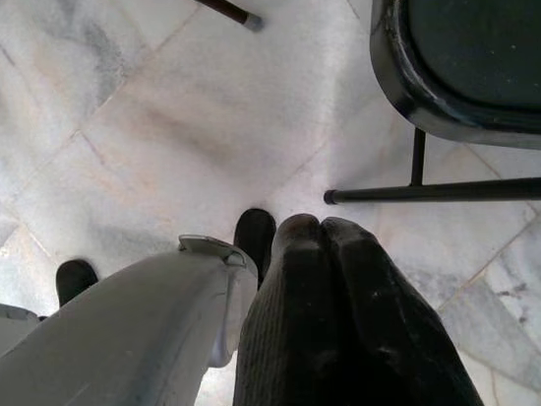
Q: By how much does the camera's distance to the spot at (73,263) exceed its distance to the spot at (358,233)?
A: 0.598 metres
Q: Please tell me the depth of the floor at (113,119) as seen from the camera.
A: 0.685 metres
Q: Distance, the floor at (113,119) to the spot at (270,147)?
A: 0.276 metres
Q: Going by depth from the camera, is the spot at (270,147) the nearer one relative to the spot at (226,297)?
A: no
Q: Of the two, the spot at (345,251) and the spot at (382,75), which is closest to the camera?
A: the spot at (345,251)
